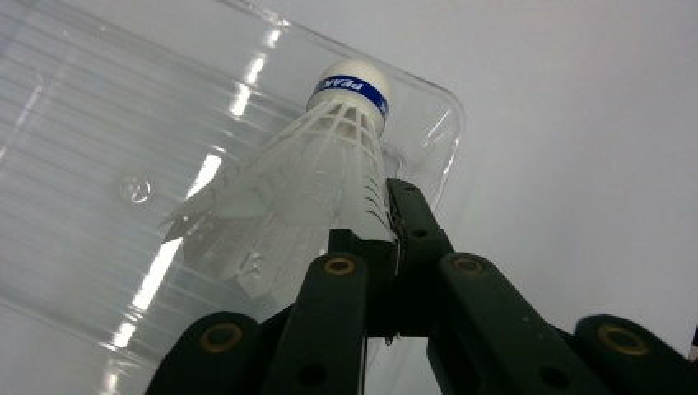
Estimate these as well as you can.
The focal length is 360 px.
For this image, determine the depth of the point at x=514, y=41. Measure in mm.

212 mm

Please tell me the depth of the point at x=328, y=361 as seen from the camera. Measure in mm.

51 mm

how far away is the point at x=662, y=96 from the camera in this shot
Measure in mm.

215 mm

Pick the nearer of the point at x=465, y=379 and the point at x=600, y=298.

the point at x=465, y=379

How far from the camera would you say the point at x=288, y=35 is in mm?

202 mm

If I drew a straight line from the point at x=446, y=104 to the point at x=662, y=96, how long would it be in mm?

135 mm

